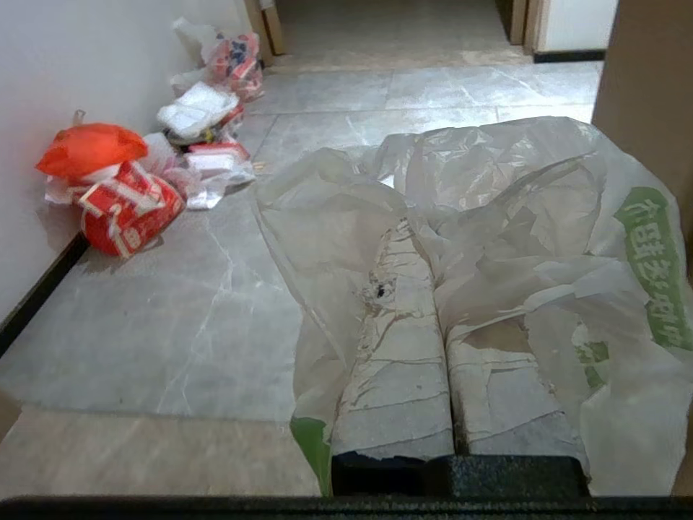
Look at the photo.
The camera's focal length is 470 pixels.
| pixel (397, 116) camera distance (cm) | 167 |
| 3D distance between pixel (171, 177) and pixel (198, 87) (cm) | 46 |
| closest to lens, pixel (285, 29) or pixel (106, 61) | pixel (106, 61) |
| pixel (198, 87) observed depth (cm) | 170 |
| pixel (171, 177) depth estimate (cm) | 142 |
